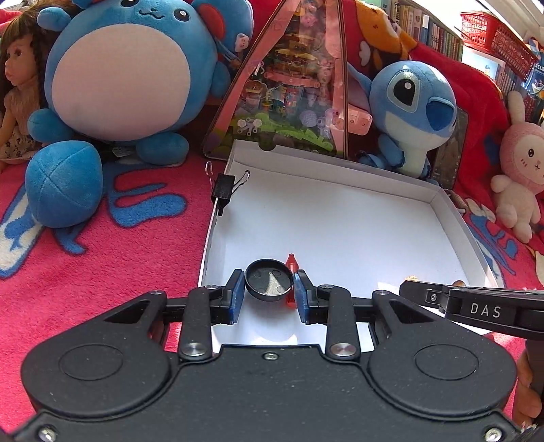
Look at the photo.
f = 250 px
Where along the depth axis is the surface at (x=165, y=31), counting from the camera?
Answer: 17.9 cm from the camera.
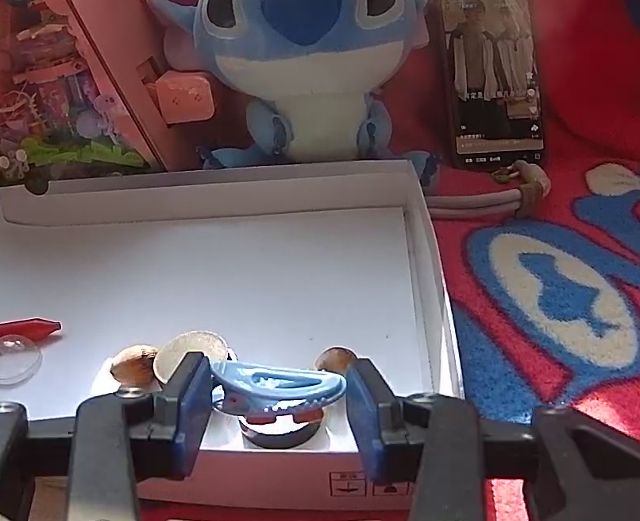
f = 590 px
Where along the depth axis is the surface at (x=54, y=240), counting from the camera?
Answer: 37.7 cm from the camera.
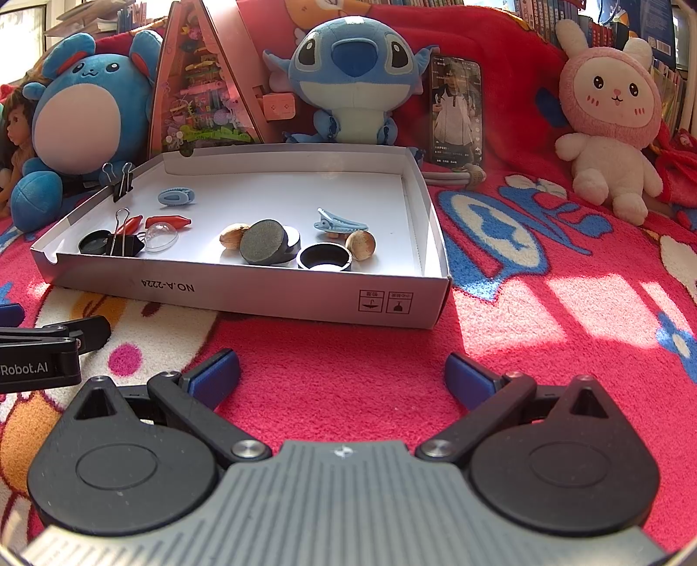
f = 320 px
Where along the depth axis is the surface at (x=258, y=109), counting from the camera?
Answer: 34.2 cm from the camera.
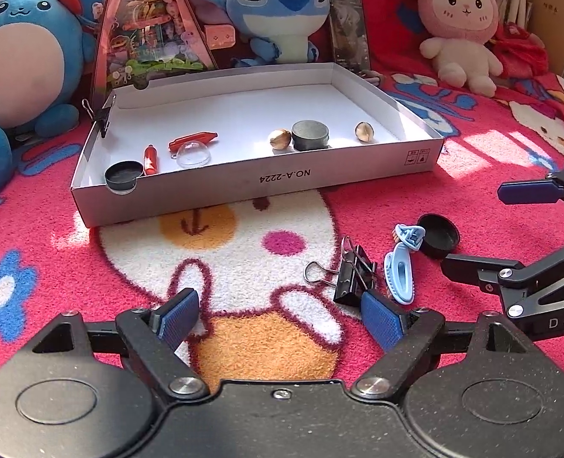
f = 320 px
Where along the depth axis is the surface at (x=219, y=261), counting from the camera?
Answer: 18.9 cm from the camera.
